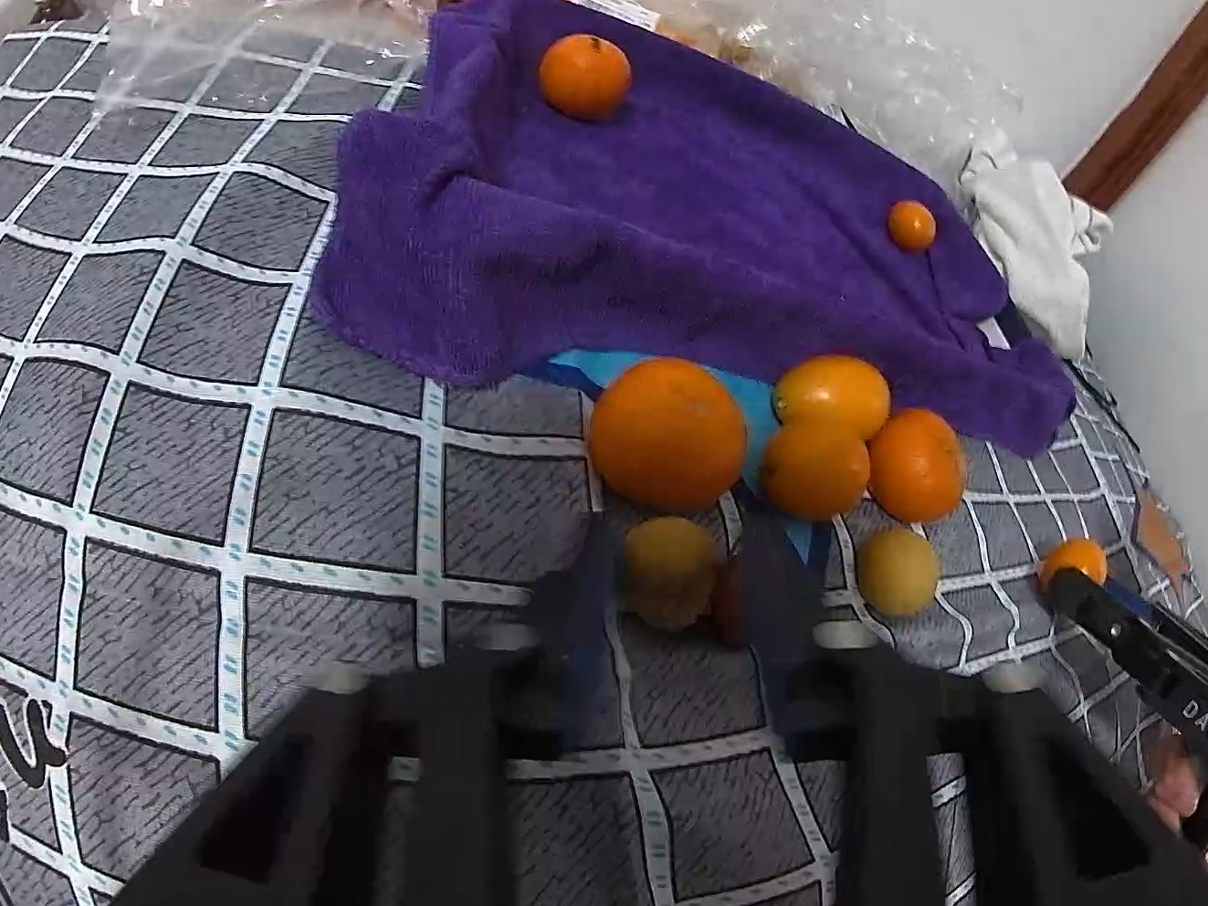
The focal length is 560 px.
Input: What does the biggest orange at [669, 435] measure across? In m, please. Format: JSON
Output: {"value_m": 0.039}
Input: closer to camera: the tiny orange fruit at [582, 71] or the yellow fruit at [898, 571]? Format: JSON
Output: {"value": "yellow fruit"}
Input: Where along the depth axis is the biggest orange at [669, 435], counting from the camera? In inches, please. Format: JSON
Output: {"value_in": 5.1}
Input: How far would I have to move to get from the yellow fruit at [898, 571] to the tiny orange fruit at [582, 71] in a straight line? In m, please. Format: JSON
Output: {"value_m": 0.229}
